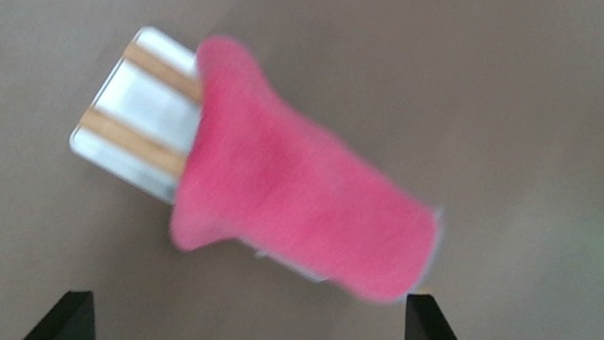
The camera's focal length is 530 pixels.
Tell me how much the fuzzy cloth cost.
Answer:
Can't tell from the photo.
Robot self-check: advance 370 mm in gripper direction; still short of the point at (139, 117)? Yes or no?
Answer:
no
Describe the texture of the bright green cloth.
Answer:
The cloth is pink rather than green, and it looks soft and fuzzy.
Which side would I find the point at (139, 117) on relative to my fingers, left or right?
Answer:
left
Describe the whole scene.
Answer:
A pink, fuzzy cloth lies across a pale, flat object with rounded corners and two tan stripes. They rest on a plain brownish-grey surface, and the image is a little blurry. Two dark gripper tips show at the bottom edge.
